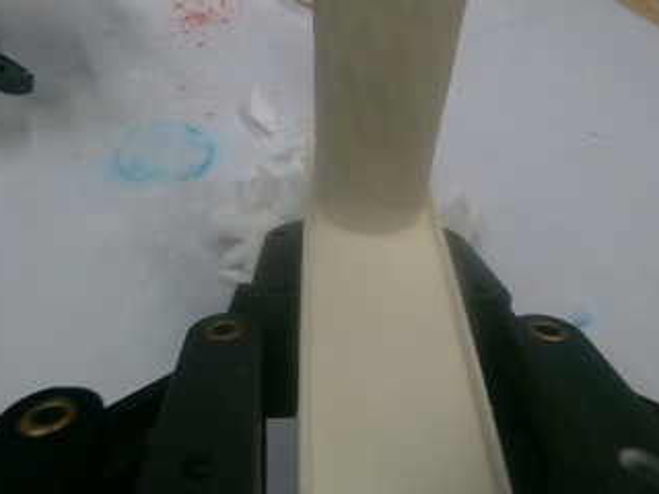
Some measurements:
Quick one: is the faint blue stain at (165, 151) under 0.8 in wide? Yes or no? Answer: no
